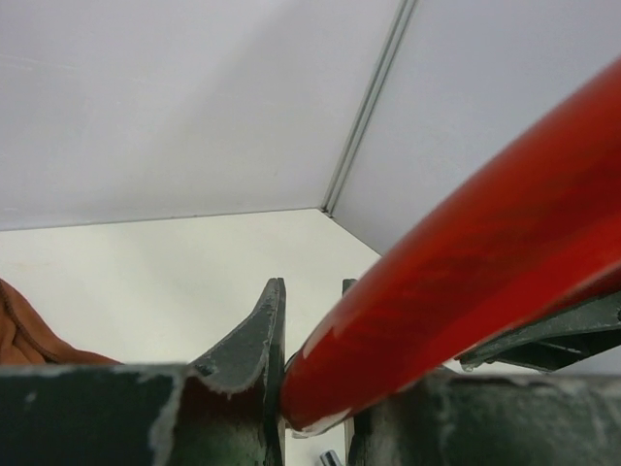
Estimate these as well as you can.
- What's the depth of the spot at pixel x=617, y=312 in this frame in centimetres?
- Approx. 19.8 centimeters
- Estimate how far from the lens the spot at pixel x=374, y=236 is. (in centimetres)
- Approx. 106.5 centimeters
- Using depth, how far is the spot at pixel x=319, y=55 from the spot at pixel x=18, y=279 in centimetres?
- Approx. 66.3 centimeters
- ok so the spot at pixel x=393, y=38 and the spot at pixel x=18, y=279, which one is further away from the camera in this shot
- The spot at pixel x=393, y=38
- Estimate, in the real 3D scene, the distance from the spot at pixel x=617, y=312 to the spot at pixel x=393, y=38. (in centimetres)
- Approx. 92.0 centimeters
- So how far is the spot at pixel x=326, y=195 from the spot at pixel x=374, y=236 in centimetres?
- Approx. 17.4 centimeters
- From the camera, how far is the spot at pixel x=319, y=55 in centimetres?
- Approx. 86.7 centimeters
